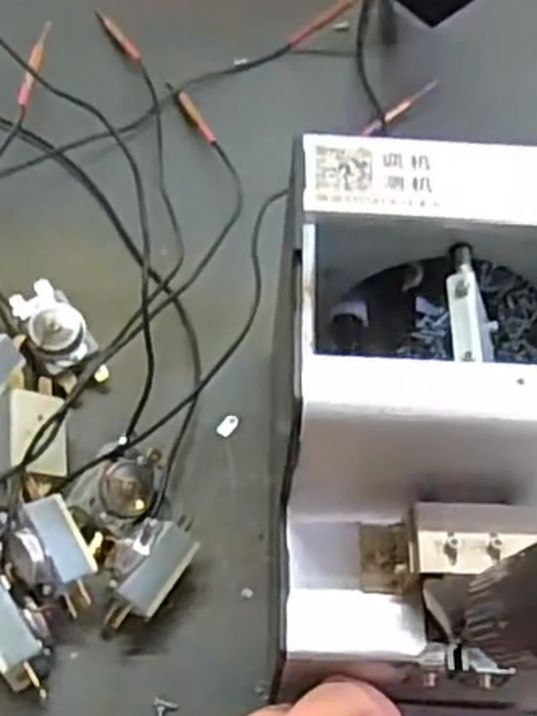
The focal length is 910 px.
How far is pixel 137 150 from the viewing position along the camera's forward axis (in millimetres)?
527

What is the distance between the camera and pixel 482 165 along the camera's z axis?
340 mm

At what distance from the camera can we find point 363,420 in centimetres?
28.6

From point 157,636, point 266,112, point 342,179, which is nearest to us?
point 342,179

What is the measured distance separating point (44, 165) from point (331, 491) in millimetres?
281

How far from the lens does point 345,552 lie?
325 millimetres

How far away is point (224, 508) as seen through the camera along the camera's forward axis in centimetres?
42.3

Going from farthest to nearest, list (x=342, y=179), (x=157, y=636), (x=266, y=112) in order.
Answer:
1. (x=266, y=112)
2. (x=157, y=636)
3. (x=342, y=179)

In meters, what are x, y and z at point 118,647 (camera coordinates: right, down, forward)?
(-0.065, 0.126, 0.380)

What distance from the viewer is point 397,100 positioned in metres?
0.558

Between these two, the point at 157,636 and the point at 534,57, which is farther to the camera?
the point at 534,57

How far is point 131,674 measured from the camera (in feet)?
1.220

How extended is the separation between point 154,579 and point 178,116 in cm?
29.1

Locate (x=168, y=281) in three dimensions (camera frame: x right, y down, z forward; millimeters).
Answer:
(-51, -37, 471)

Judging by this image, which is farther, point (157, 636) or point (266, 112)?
point (266, 112)

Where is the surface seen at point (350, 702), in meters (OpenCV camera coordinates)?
(0.029, 0.121, 0.307)

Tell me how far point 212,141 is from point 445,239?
0.228m

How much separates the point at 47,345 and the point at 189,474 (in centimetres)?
9.1

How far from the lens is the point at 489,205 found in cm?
33.1

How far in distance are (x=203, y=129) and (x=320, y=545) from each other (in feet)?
0.970

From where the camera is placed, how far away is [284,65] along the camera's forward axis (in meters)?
0.577

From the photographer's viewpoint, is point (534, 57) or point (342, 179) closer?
point (342, 179)

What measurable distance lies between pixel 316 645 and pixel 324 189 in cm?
16.1
